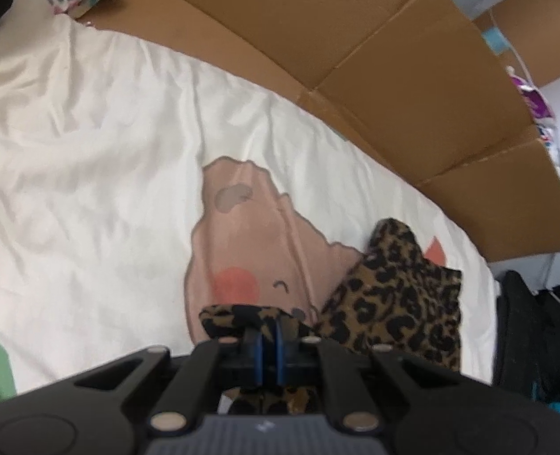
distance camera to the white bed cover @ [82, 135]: 0.19 m
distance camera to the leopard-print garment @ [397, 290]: 0.27 m
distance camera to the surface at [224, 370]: 0.09 m
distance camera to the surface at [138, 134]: 0.21 m
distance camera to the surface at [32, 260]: 0.15 m
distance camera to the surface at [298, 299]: 0.25 m
